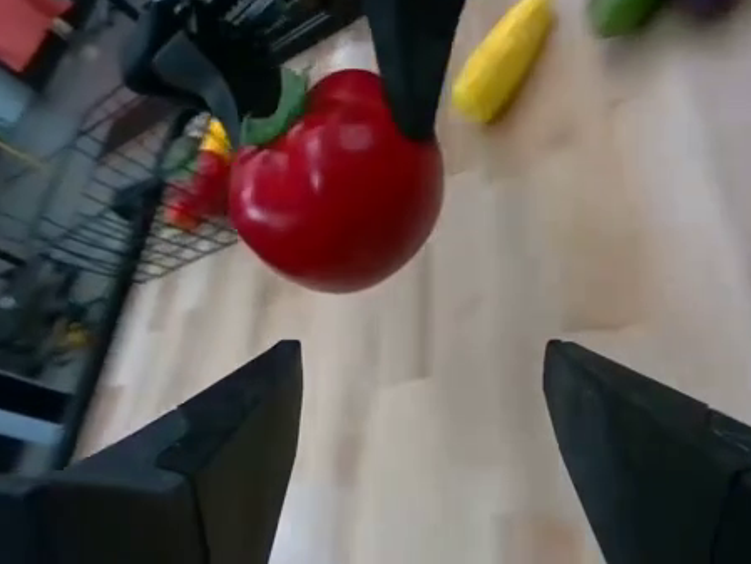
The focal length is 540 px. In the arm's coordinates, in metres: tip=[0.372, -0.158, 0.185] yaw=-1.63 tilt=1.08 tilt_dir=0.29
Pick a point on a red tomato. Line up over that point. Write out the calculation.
Red tomato: at (335, 189)
Where the gripper would land: (633, 522)
Gap right in the image ≈ -0.020 m
Gap up in the image ≈ 0.054 m
Image right, in the arm's axes = (cos(yaw), sin(yaw)) = (cos(-1.63), sin(-1.63)) = (-0.059, -0.998)
Image up, in the arm's axes = (-sin(yaw), cos(yaw)) = (0.998, -0.059)
Move = gap right · image right + gap up · image up = -0.020 · (-0.059, -0.998) + 0.054 · (0.998, -0.059) = (0.055, 0.017) m
New position = tip + move = (0.372, -0.158) + (0.055, 0.017) = (0.427, -0.141) m
Distance to move = √(0.055² + 0.017²) = 0.058 m
Lined up to begin with (within 0.02 m)? 0.058 ≥ 0.02, so no
